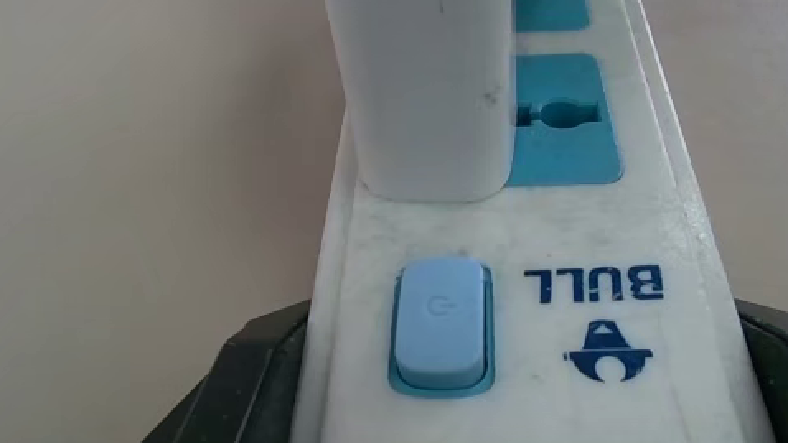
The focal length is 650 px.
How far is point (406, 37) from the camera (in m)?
0.077
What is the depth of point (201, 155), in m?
0.156
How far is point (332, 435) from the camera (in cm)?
7.6
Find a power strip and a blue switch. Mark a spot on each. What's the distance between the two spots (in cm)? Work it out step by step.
Power strip: at (579, 287), depth ≈ 8.8 cm
Blue switch: at (442, 328), depth ≈ 8.2 cm
Offset across the image ≈ 1.9 cm
Depth offset = 8.8 - 8.2 = 0.6 cm
Distance = √(offset across the image² + depth offset²) = √(1.9² + 0.6²) = 2.0 cm
